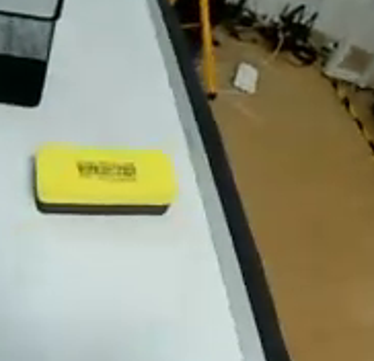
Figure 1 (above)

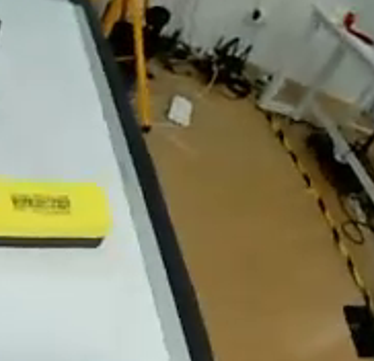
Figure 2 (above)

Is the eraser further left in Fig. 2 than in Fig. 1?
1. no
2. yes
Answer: 2
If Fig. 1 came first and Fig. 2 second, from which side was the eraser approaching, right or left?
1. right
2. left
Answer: 1
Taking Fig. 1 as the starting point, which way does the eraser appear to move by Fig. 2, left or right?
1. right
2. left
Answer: 2
